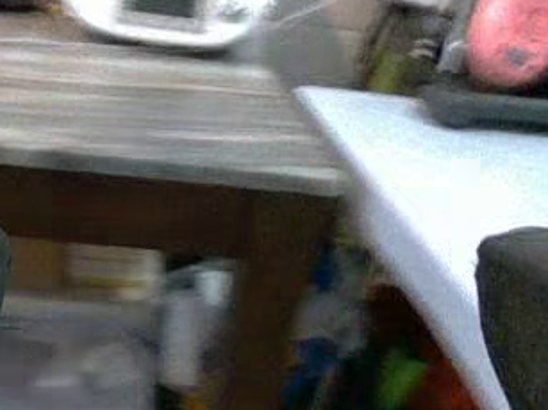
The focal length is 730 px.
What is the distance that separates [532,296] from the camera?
3.61 inches

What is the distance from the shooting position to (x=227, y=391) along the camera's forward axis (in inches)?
27.60

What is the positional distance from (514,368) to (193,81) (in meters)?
0.731

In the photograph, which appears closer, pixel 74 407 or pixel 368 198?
pixel 368 198

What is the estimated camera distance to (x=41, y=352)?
1017 mm

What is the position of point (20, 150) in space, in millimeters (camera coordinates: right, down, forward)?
(-193, -42, 533)

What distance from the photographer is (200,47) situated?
0.904 m

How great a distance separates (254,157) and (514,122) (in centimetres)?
37.2

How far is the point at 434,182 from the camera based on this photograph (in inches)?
25.02

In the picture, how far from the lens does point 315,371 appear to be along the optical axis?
3.440 feet

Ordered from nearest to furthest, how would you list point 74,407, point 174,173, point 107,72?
point 174,173, point 107,72, point 74,407

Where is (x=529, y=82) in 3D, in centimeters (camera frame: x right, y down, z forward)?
(29.2, -14.2, 89.2)

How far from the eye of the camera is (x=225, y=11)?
908 mm

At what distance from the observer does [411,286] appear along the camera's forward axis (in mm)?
537

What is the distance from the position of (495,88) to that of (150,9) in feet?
1.384

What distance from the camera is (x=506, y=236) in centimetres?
10.3

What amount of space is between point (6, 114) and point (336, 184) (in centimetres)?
28.1

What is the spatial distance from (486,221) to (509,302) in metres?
0.484

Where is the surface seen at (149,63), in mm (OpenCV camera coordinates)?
(-148, -169, 846)

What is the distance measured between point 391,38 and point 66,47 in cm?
48.2

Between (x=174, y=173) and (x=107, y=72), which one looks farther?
(x=107, y=72)

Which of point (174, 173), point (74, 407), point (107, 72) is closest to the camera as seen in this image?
point (174, 173)
